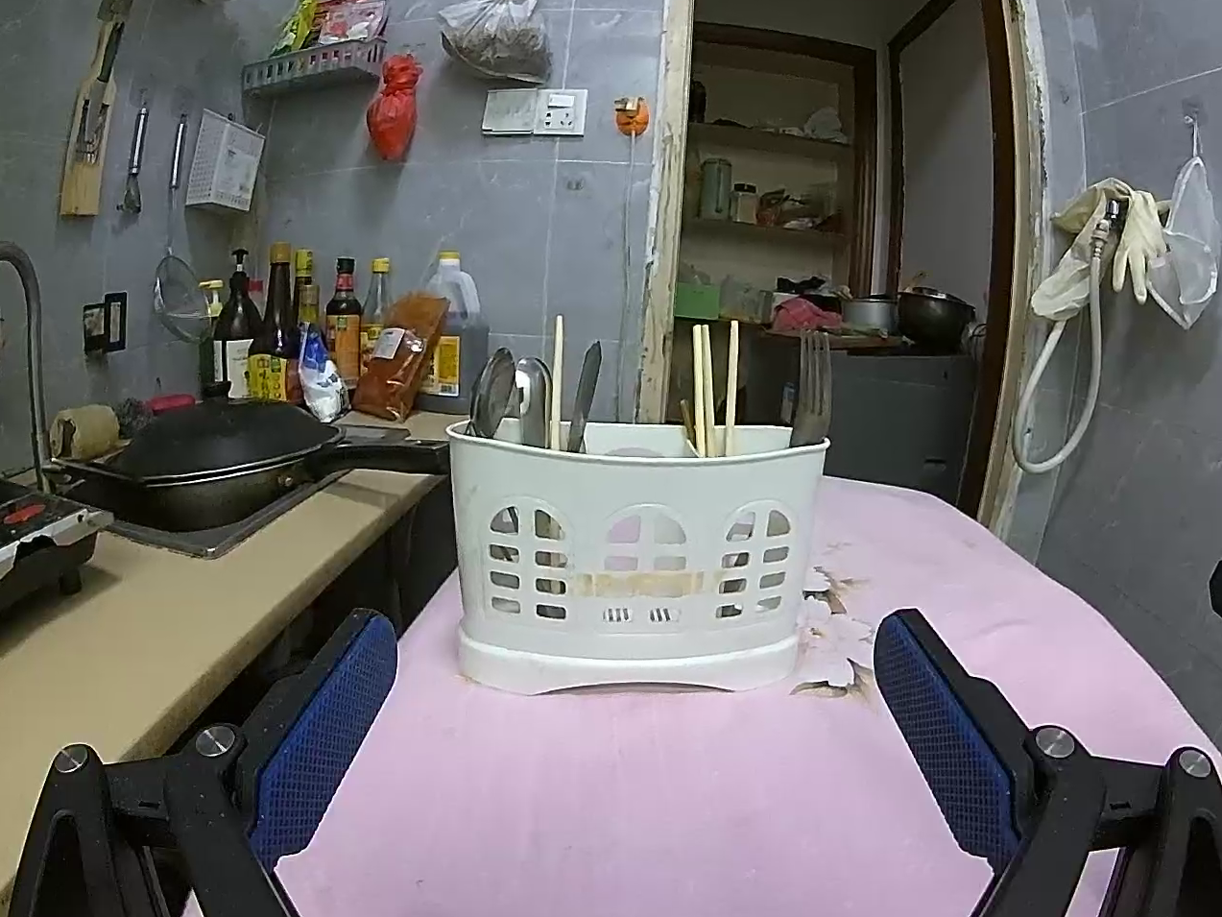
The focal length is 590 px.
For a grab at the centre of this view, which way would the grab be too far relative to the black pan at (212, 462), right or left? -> right
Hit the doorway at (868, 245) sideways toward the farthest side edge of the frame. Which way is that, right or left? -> left
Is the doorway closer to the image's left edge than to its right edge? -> no
